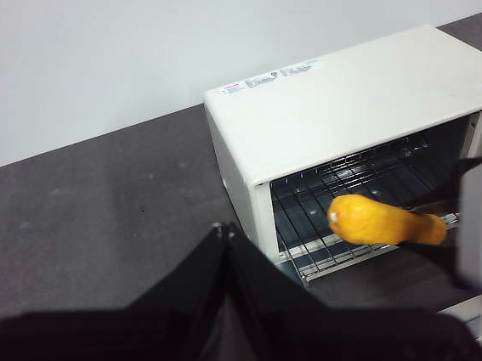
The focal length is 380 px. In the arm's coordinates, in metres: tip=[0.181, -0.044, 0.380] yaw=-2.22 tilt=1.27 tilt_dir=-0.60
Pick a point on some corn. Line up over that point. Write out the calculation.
Corn: at (381, 221)
Spot straight below the gripper: below the image
Gap right in the image ≈ 0.095 m
Gap up in the image ≈ 0.118 m
Image right, in the arm's axes = (cos(yaw), sin(yaw)) = (cos(-2.22), sin(-2.22)) = (-0.605, -0.797)
Image up, in the arm's axes = (-sin(yaw), cos(yaw)) = (0.797, -0.605)
Move = gap right · image right + gap up · image up = 0.095 · (-0.605, -0.797) + 0.118 · (0.797, -0.605) = (0.037, -0.147) m
Goal = tip + move = (0.181, -0.044) + (0.037, -0.147) = (0.218, -0.191) m
Distance to move = √(0.037² + (-0.147)²) = 0.152 m
Already lined up (within 0.02 m)? 0.152 ≥ 0.02, so no
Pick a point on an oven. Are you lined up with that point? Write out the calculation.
Oven: at (347, 106)
Spot straight below the gripper: below the image
Gap right in the image ≈ 0.119 m
Gap up in the image ≈ 0.315 m
Image right, in the arm's axes = (cos(yaw), sin(yaw)) = (cos(-2.22), sin(-2.22)) = (-0.605, -0.797)
Image up, in the arm's axes = (-sin(yaw), cos(yaw)) = (0.797, -0.605)
Move = gap right · image right + gap up · image up = 0.119 · (-0.605, -0.797) + 0.315 · (0.797, -0.605) = (0.179, -0.285) m
Goal = tip + move = (0.181, -0.044) + (0.179, -0.285) = (0.360, -0.329) m
Distance to move = √(0.179² + (-0.285)²) = 0.337 m
Lined up (within 0.02 m)? 0.337 ≥ 0.02, so no
